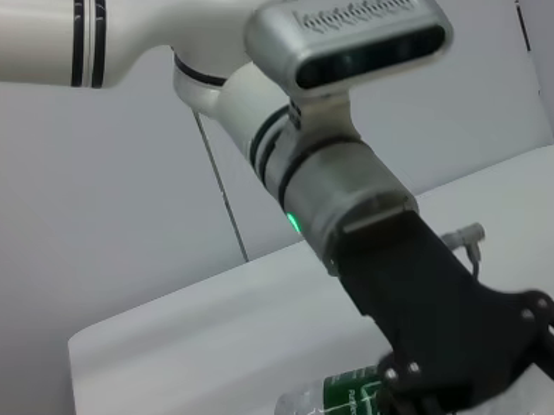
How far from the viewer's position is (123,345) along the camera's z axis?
0.831 meters

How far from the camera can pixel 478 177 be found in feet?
3.233

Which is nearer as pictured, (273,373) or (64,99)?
(273,373)

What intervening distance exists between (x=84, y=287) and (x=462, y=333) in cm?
65.6

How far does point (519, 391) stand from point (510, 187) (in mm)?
461

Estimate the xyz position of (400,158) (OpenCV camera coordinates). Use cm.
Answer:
(14.6, -5.7, 100.1)

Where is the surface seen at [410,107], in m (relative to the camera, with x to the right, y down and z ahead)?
(0.156, -0.117, 0.992)

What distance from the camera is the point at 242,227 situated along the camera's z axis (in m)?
0.984

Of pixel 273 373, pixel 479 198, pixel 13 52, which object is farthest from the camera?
pixel 479 198

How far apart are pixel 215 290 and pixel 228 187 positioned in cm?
13.0

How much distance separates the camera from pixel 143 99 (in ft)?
3.087

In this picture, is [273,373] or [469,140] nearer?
[273,373]

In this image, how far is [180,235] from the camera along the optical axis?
3.194ft

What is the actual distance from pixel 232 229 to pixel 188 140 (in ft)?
0.370

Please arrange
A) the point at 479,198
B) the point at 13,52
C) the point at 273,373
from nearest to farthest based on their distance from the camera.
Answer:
1. the point at 13,52
2. the point at 273,373
3. the point at 479,198

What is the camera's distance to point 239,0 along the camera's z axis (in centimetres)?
54.1

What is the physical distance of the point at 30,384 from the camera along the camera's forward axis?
96.5 cm

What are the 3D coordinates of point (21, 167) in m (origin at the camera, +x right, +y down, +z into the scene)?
(-0.265, -0.043, 0.927)

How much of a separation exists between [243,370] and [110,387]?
5.13 inches

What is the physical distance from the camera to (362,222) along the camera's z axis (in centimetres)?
42.6

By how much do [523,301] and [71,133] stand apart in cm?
65.2

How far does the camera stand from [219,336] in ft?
2.502

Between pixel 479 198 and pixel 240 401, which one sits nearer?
pixel 240 401
